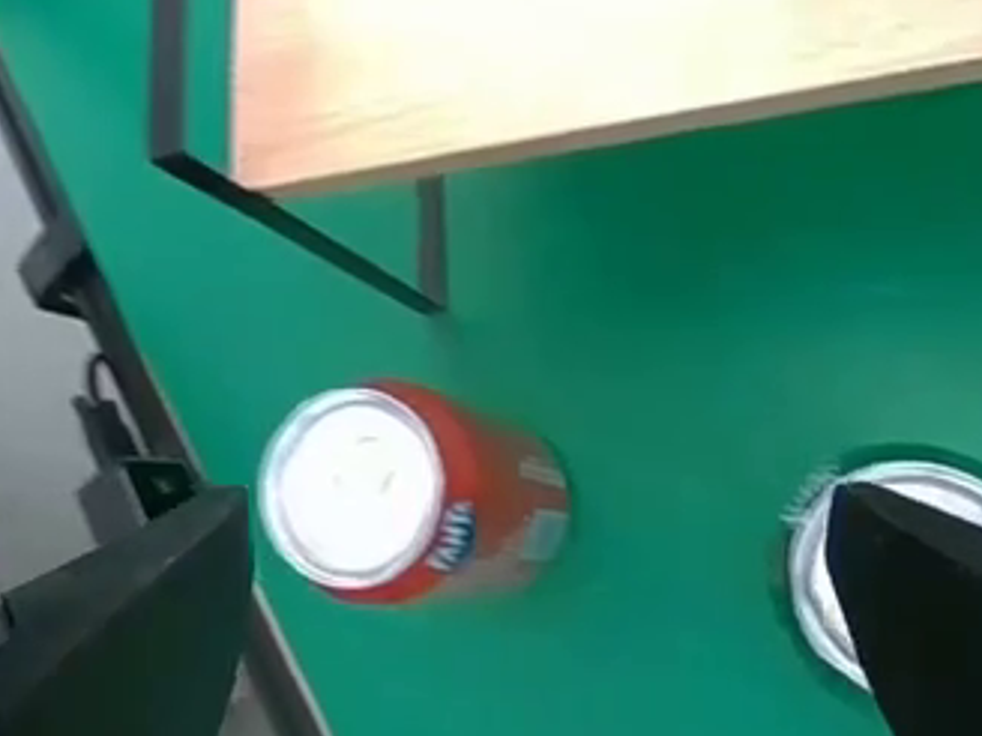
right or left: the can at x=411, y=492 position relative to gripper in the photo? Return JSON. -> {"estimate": "left"}
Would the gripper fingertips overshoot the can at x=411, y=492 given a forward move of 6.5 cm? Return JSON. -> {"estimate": false}
